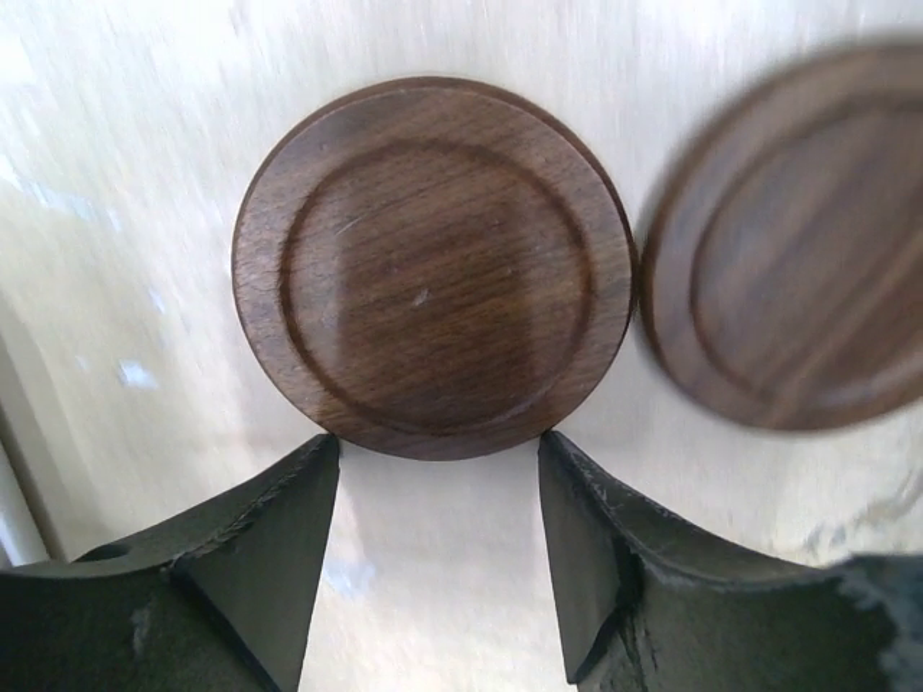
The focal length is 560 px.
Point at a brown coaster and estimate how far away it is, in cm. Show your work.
Pixel: (434, 251)
Opposite edges: (234, 268), (630, 268)
Span in the image = 630 - 234 = 396 px
Physical span ≈ 8.8 cm
Depth = focal length * physical span / span in the image = 560 * 8.8 / 396 = 12.4 cm
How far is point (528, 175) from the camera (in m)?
0.115
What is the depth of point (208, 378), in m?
0.140
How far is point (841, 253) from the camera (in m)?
0.125
